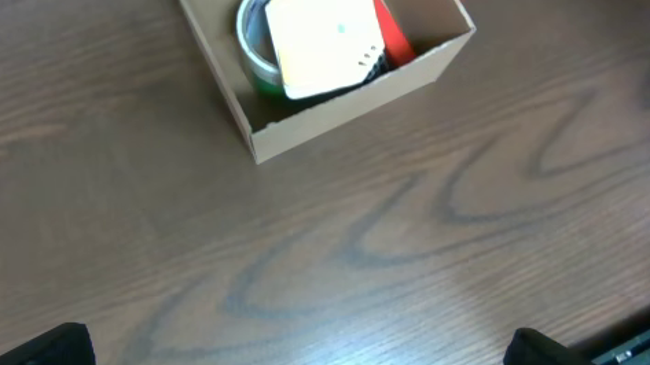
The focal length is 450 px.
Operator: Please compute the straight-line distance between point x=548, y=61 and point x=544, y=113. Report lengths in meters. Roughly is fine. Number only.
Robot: 0.06
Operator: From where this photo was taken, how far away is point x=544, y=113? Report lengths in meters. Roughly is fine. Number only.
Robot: 0.45
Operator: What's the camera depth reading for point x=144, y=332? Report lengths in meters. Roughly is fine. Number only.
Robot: 0.38
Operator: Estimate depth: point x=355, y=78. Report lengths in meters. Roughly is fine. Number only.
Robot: 0.33
